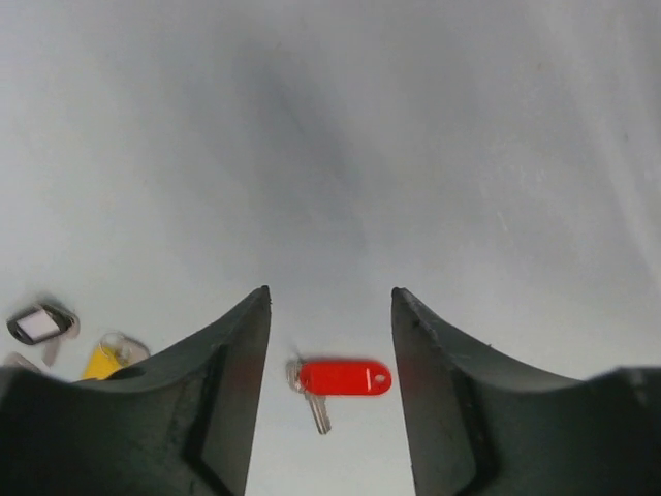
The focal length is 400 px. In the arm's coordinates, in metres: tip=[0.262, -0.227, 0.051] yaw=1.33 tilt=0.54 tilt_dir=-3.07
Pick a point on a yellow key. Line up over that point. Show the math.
Yellow key: pixel (104, 360)
Going straight down, the gripper lands at: (344, 259)
Offset right in the image ≈ -0.143 m
Offset up in the image ≈ -0.074 m
Image right, in the arm's axes = (cos(yaw), sin(yaw)) = (cos(1.33), sin(1.33)) = (0.238, 0.971)
Image up, in the arm's axes = (-sin(yaw), cos(yaw)) = (-0.971, 0.238)
Move = offset right * image right + offset up * image up = -0.143 * (0.238, 0.971) + (-0.074) * (-0.971, 0.238) = (0.038, -0.156) m
Goal = tip + move = (0.262, -0.227) + (0.038, -0.156) = (0.300, -0.383) m
Distance to move = sqrt(0.038^2 + (-0.156)^2) = 0.161 m
Already lined up (within 0.02 m)? 0.161 >= 0.02, so no
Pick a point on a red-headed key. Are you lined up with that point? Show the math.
Red-headed key: pixel (346, 376)
Going straight down, the gripper lands at: (344, 259)
Offset right in the image ≈ 0.001 m
Offset up in the image ≈ -0.066 m
Image right, in the arm's axes = (cos(yaw), sin(yaw)) = (cos(1.33), sin(1.33)) = (0.238, 0.971)
Image up, in the arm's axes = (-sin(yaw), cos(yaw)) = (-0.971, 0.238)
Move = offset right * image right + offset up * image up = 0.001 * (0.238, 0.971) + (-0.066) * (-0.971, 0.238) = (0.064, -0.015) m
Goal = tip + move = (0.262, -0.227) + (0.064, -0.015) = (0.326, -0.242) m
Distance to move = sqrt(0.064^2 + (-0.015)^2) = 0.066 m
Lined up (within 0.02 m)? 0.066 >= 0.02, so no
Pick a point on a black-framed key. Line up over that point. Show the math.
Black-framed key: pixel (38, 324)
Going straight down, the gripper lands at: (344, 259)
Offset right in the image ≈ -0.180 m
Offset up in the image ≈ -0.054 m
Image right, in the arm's axes = (cos(yaw), sin(yaw)) = (cos(1.33), sin(1.33)) = (0.238, 0.971)
Image up, in the arm's axes = (-sin(yaw), cos(yaw)) = (-0.971, 0.238)
Move = offset right * image right + offset up * image up = -0.180 * (0.238, 0.971) + (-0.054) * (-0.971, 0.238) = (0.010, -0.188) m
Goal = tip + move = (0.262, -0.227) + (0.010, -0.188) = (0.272, -0.415) m
Distance to move = sqrt(0.010^2 + (-0.188)^2) = 0.188 m
Already lined up (within 0.02 m)? 0.188 >= 0.02, so no
